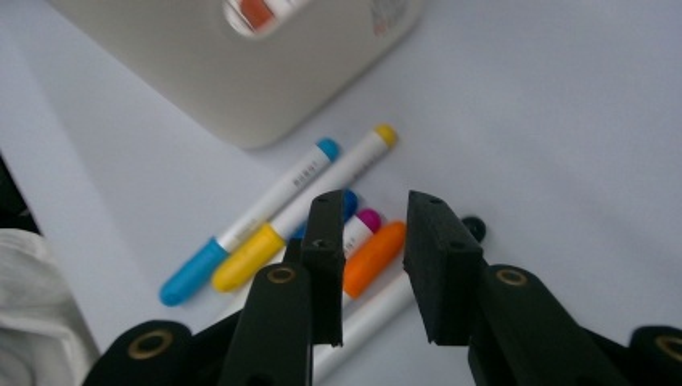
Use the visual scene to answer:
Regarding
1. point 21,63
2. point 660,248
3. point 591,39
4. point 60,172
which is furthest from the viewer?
point 21,63

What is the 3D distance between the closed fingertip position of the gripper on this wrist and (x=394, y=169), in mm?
101

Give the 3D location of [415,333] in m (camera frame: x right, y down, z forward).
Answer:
(0.038, 0.072, 0.178)

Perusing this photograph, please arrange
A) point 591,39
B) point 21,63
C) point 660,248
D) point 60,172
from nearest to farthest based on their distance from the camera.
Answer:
1. point 660,248
2. point 591,39
3. point 60,172
4. point 21,63

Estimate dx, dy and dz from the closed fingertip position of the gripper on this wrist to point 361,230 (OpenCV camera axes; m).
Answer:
(0.002, 0.014, 0.076)

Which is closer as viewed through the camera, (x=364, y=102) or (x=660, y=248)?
(x=660, y=248)

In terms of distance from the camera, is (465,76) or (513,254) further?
(465,76)

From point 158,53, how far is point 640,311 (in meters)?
0.24

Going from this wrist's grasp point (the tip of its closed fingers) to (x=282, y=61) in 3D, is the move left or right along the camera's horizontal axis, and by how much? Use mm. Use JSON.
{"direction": "left", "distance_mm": 37}

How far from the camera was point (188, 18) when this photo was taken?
0.12 m

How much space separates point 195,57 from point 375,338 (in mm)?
156

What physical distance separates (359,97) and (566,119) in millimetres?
122

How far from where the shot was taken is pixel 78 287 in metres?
0.23

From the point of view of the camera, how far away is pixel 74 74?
0.29 metres

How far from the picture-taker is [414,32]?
23.5 cm

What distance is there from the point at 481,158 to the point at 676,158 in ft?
0.32

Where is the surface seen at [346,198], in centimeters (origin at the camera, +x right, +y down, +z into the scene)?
(0.3, 0.3, 19.6)

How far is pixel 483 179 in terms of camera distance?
197 millimetres

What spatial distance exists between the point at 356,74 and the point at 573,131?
13.0 centimetres

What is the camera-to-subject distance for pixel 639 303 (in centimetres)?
16.6

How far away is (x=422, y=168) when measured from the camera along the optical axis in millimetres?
206

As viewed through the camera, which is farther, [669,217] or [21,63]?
[21,63]

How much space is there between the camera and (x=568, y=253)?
7.00 inches

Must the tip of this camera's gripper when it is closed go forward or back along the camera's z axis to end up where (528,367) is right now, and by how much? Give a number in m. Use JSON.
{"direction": "back", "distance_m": 0.064}

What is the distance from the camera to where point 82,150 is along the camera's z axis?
26.1 cm

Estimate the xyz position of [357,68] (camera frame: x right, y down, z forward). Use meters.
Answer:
(0.011, -0.078, 0.218)

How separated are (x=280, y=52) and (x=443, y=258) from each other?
0.425 ft
